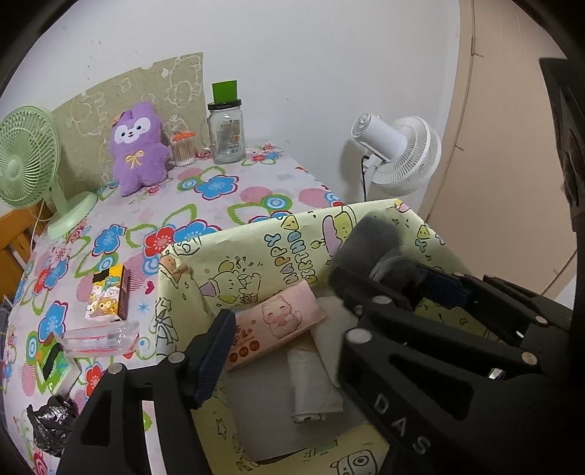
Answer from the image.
1. Camera distance of the yellow box located at (256, 256)? Answer in a sentence.
From where the picture was taken, the yellow box located at (256, 256) is about 0.155 metres away.
2. Could you tell me how far apart the yellow box located at (256, 256) and point (367, 313) really are? Answer in a sentence.
The direct distance between the yellow box located at (256, 256) and point (367, 313) works out to 0.098 metres.
3. How much is the distance from point (133, 278) to point (158, 317)? Answer in a sentence.
Point (133, 278) and point (158, 317) sit about 0.191 metres from each other.
4. Depth reading at point (421, 232)? Answer in a sentence.
Point (421, 232) has a depth from the camera of 0.157 metres.
5. what is distance between point (227, 279) and point (421, 232)
Answer in a sentence.
The actual distance between point (227, 279) and point (421, 232) is close to 0.154 metres.
